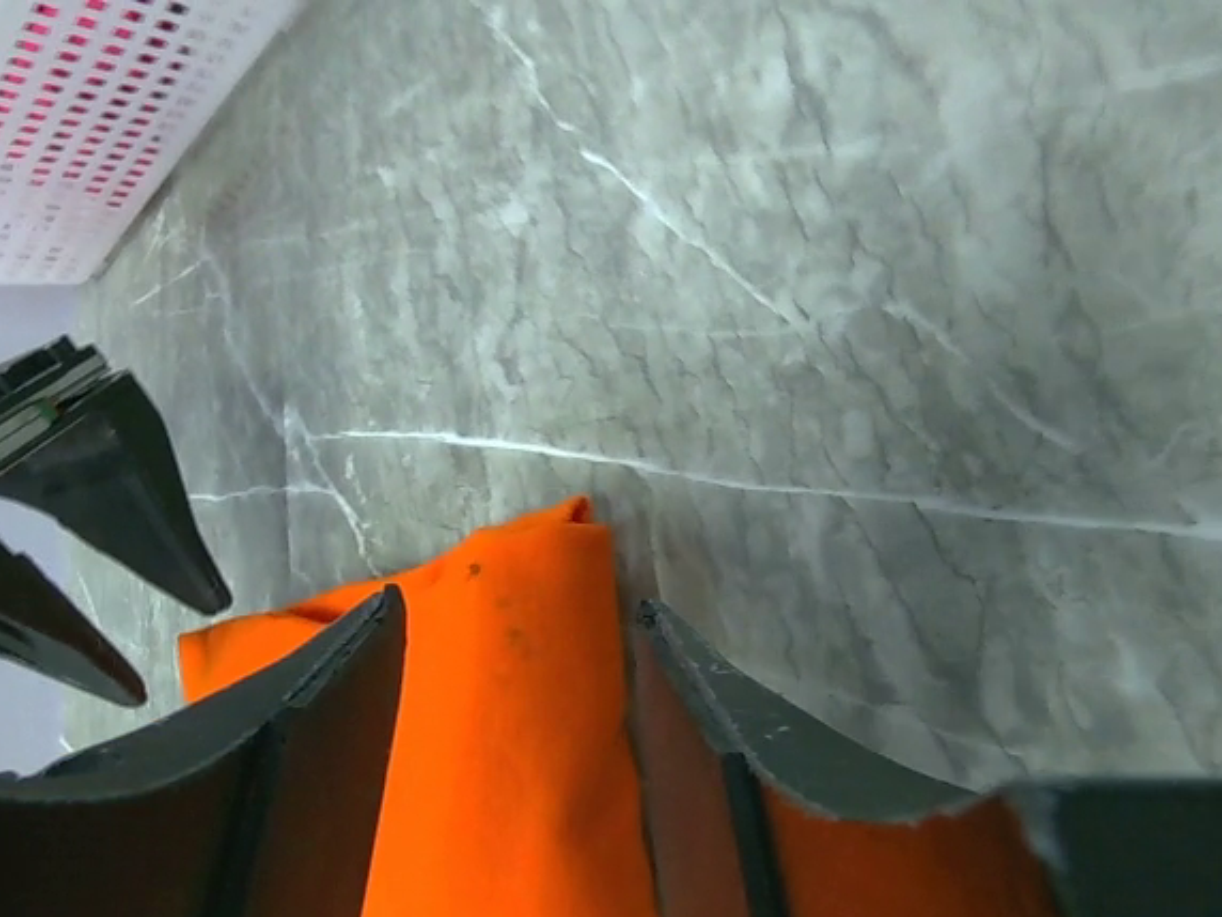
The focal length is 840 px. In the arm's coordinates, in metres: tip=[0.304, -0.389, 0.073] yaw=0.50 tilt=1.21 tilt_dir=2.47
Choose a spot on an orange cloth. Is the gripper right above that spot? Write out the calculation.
Orange cloth: pixel (509, 892)
Spot straight below the gripper: (710, 626)
Offset right in the image ≈ -0.028 m
Offset up in the image ≈ -0.057 m
Image right, in the arm's axes = (cos(yaw), sin(yaw)) = (cos(0.50), sin(0.50)) = (0.878, 0.479)
Image up, in the arm's axes = (-sin(yaw), cos(yaw)) = (-0.479, 0.878)
Move = offset right × image right + offset up × image up = -0.028 × (0.878, 0.479) + (-0.057) × (-0.479, 0.878) = (0.003, -0.063) m
Target = tip + move = (0.304, -0.389) + (0.003, -0.063) = (0.307, -0.452) m
Distance to move = √(0.003² + (-0.063)²) = 0.063 m
Lined up (within 0.02 m)? 0.063 ≥ 0.02, so no
